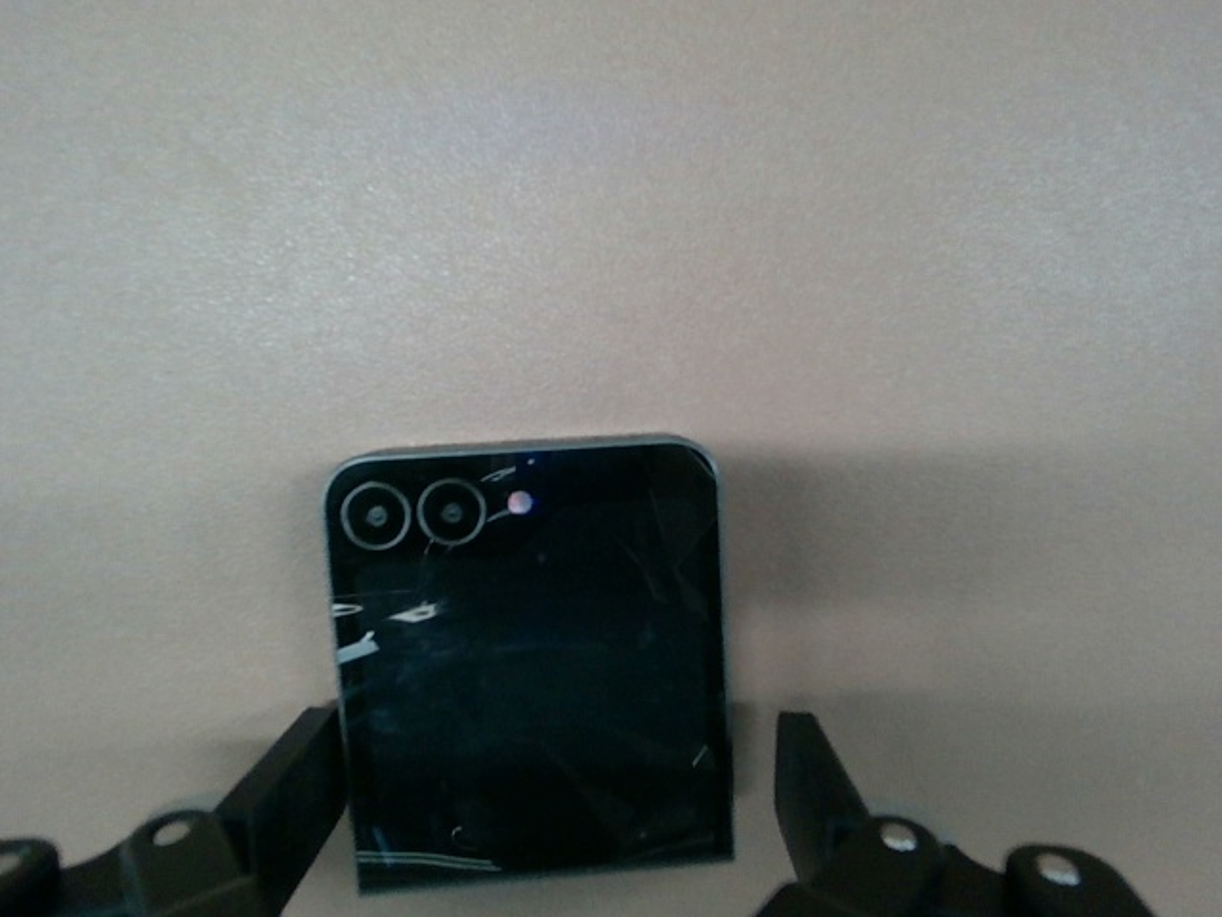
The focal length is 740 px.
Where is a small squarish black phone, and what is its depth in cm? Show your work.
Location: (527, 591)
Edge pixels: (517, 445), (550, 872)
Apparent size = sqrt((550 - 517)^2 + (872 - 445)^2) = 428 px
Actual size: about 8.1 cm
Depth = focal length * actual size / apparent size = 740 * 8.1 / 428 = 14.0 cm
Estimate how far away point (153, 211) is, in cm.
13.7
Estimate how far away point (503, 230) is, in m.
0.141
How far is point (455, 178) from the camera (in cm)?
13.9
